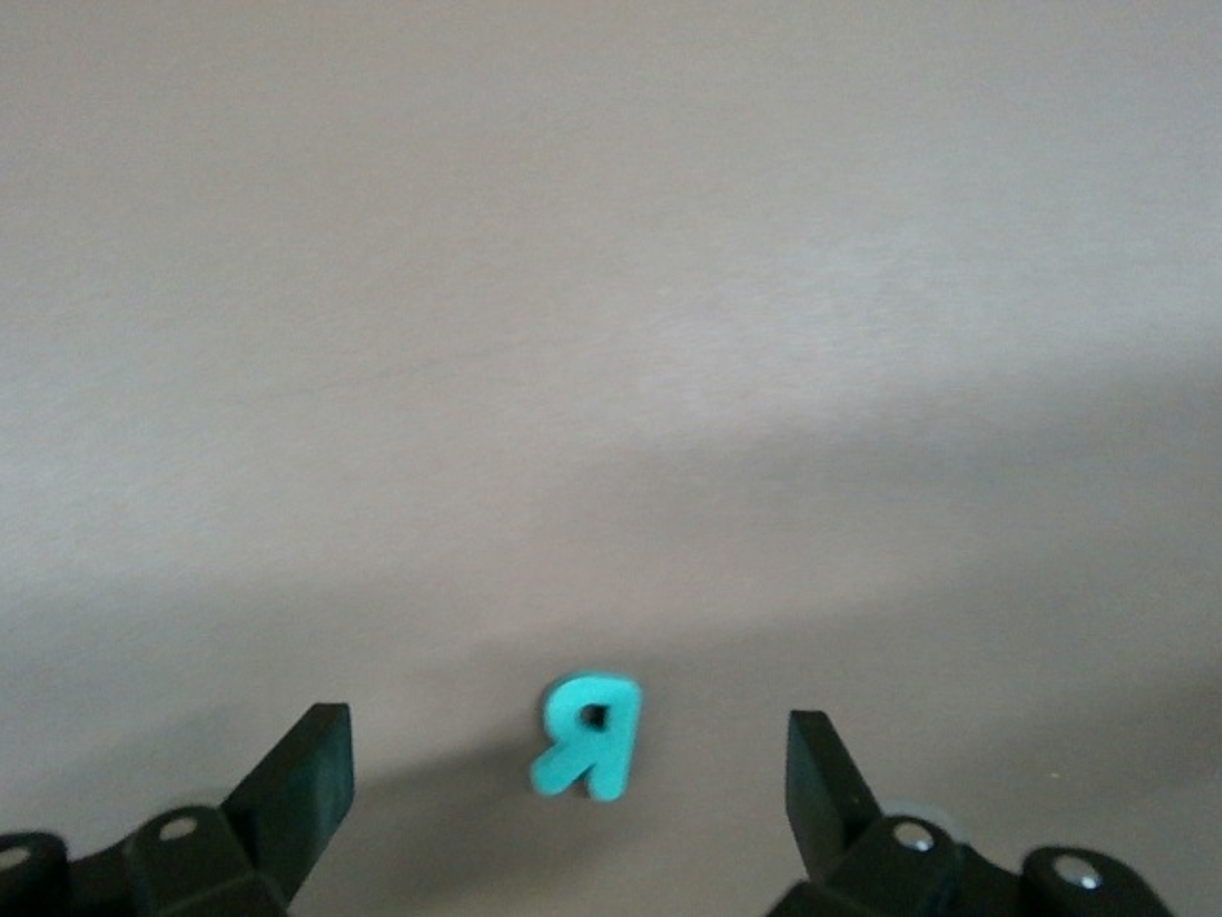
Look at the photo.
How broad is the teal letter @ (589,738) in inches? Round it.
1 inch

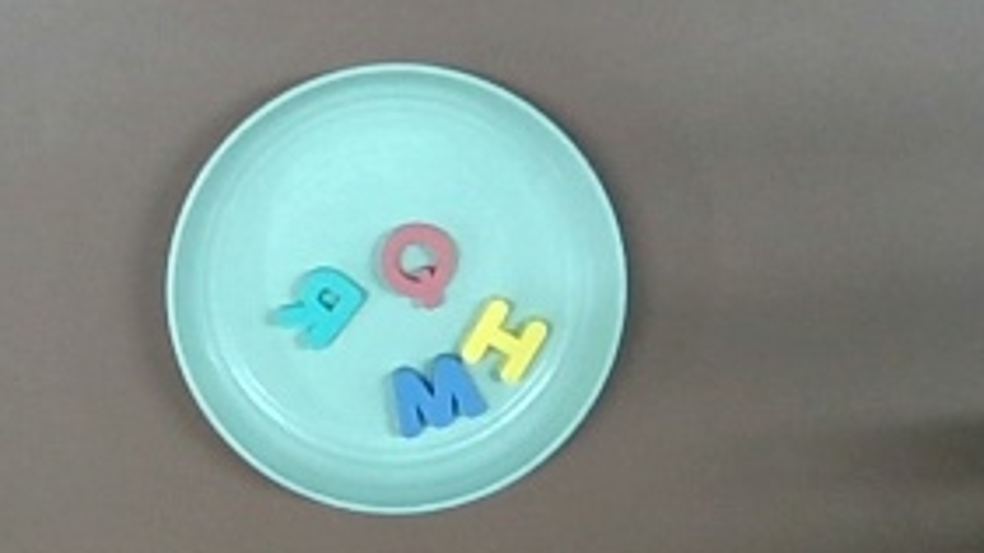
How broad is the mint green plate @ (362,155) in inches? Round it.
8 inches

